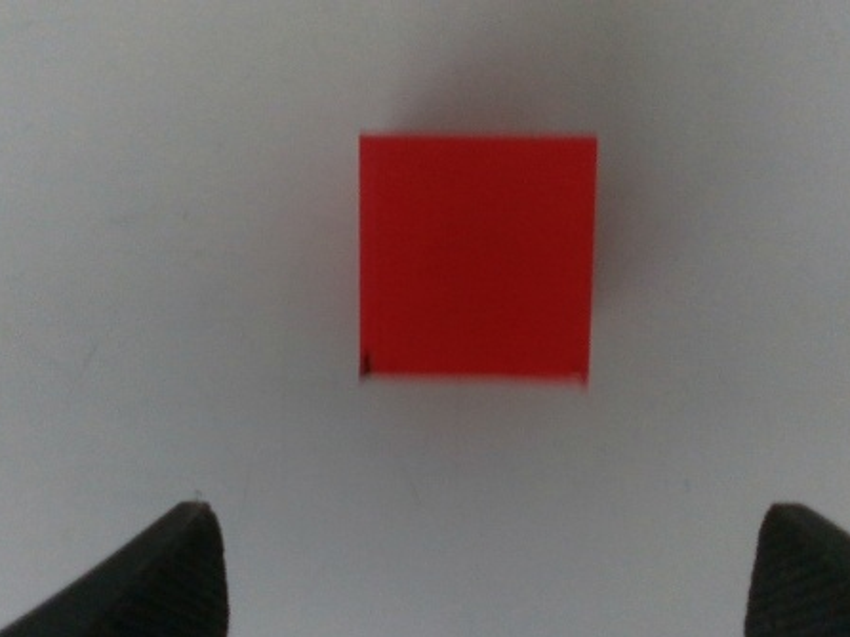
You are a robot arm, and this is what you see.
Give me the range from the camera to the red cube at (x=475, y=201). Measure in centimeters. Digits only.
18
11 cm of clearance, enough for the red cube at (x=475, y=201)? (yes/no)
yes
